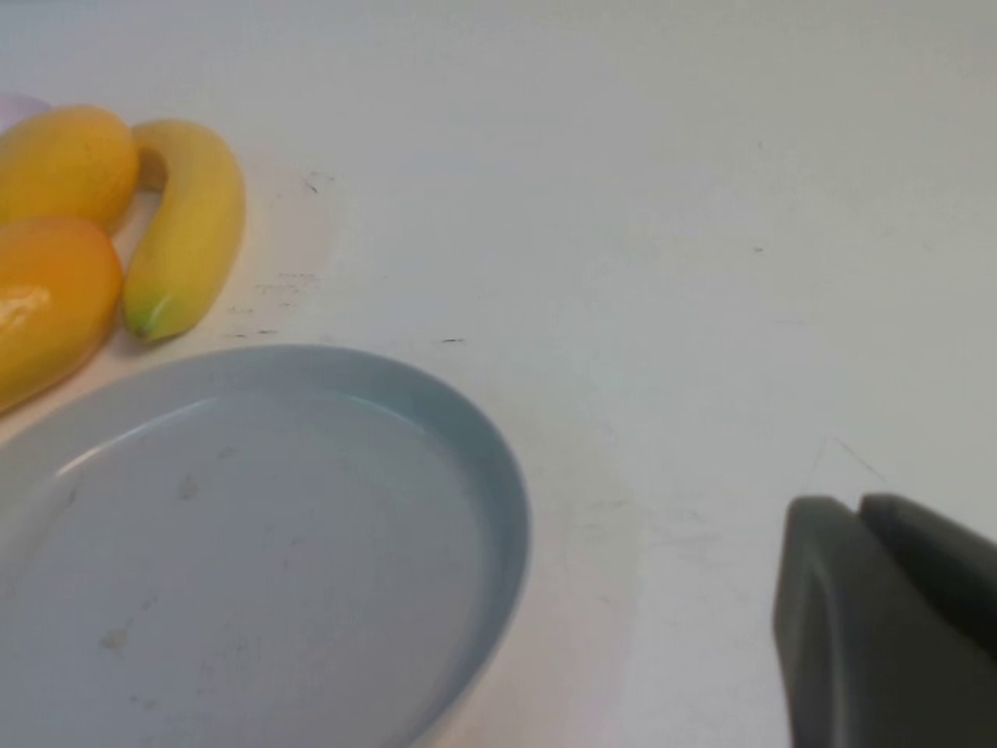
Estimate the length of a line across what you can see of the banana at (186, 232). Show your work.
Real size ~ 3.7 cm
Edge pixels: (145, 230), (241, 235)
Size in pixels = sqrt((241 - 145)**2 + (235 - 230)**2) = 96 px
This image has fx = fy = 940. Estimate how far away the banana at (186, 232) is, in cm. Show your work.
Depth = focal length * real size / size in pixels = 940 * 3.7 / 96 = 36.2 cm
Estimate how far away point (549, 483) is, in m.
0.293
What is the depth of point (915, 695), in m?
0.073
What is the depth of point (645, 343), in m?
0.342
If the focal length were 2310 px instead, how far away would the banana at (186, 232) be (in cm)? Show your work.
Depth = focal length * real size / size in pixels = 2310 * 3.7 / 96 = 89.0 cm
